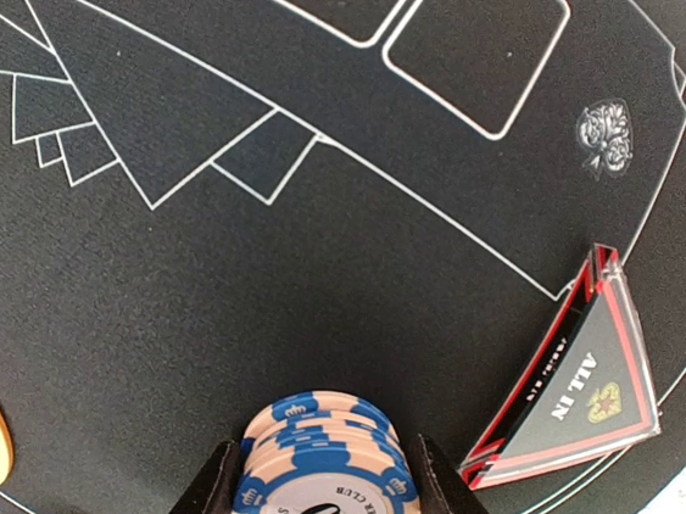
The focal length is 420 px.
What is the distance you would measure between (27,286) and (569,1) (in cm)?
15.6

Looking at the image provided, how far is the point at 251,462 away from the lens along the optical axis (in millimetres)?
78

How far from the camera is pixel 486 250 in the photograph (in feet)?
0.30

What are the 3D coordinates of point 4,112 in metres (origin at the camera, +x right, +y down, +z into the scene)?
(-0.083, -0.035, 0.075)

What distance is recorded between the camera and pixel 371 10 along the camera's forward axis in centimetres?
8.1

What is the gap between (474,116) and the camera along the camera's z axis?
8.7cm

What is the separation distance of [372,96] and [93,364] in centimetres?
9.0

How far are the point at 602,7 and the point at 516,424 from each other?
0.365 feet

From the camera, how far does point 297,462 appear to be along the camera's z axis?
0.238ft

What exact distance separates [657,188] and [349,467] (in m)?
0.11

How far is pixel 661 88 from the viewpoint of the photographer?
0.297ft

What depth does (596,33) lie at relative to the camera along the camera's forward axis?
0.283ft

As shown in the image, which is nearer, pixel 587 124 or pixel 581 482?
pixel 587 124

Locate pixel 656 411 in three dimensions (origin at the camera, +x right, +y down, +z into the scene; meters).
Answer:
(0.095, 0.047, 0.097)

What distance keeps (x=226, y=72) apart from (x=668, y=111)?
0.12 m

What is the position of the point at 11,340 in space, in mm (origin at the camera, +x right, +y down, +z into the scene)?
(-86, 23, 85)

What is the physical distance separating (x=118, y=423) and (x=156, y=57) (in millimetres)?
89

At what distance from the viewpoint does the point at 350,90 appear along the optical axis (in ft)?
0.28

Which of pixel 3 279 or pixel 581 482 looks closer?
pixel 3 279

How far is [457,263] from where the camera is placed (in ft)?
0.30
